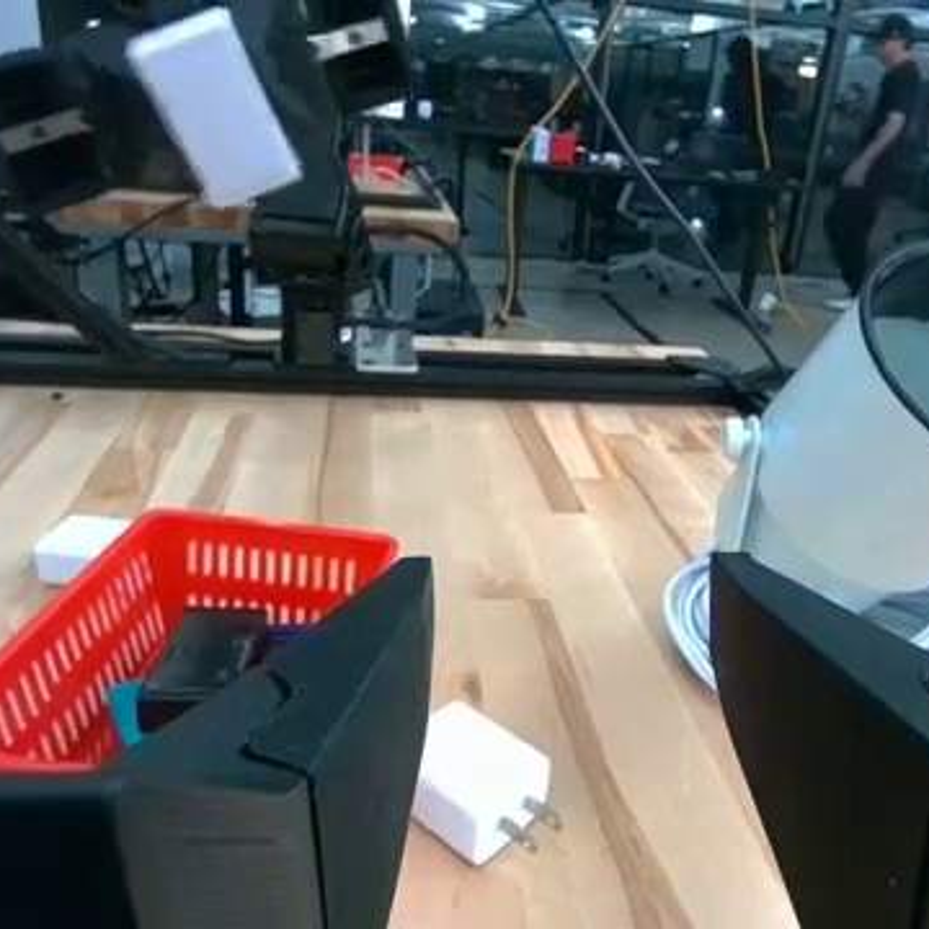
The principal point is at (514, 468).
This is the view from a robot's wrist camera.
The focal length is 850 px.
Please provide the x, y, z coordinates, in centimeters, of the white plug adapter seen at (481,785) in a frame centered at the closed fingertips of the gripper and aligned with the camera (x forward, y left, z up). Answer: [17.2, 2.0, -9.2]
